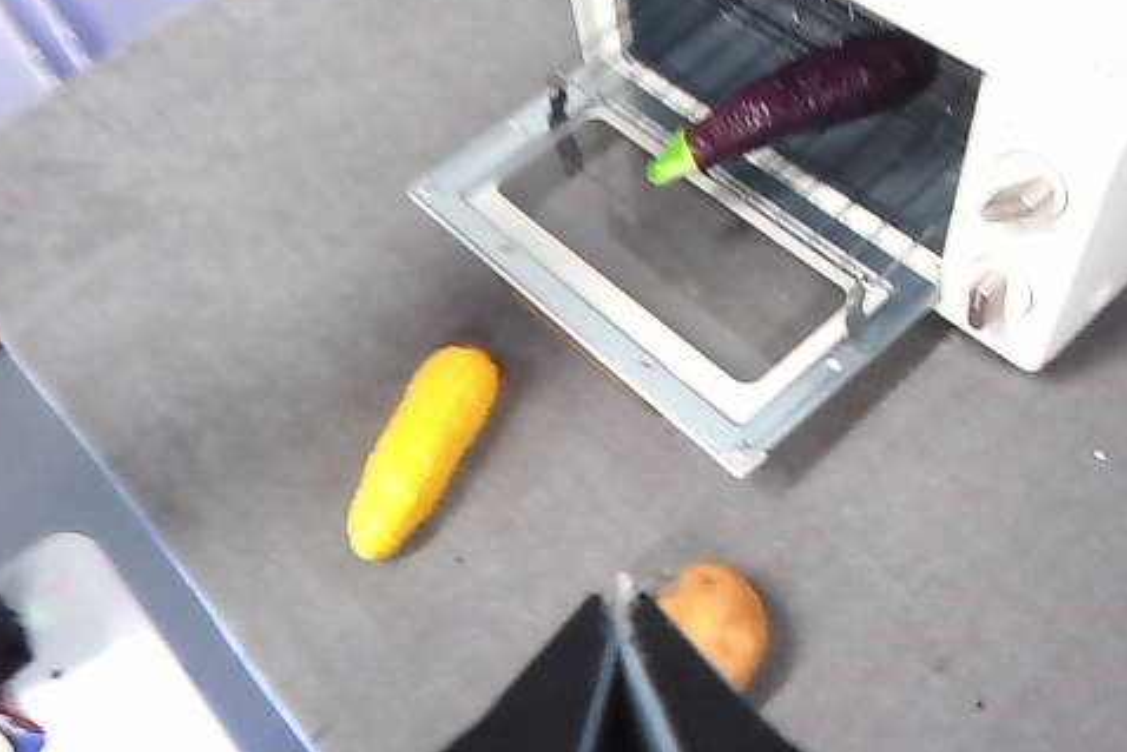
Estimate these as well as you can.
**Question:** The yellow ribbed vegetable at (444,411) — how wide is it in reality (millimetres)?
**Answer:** About 45 millimetres.

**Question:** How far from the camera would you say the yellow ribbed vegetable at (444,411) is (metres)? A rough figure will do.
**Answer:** Somewhere near 0.59 metres.

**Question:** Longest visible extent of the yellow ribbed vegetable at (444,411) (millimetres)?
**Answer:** It's 133 millimetres long.

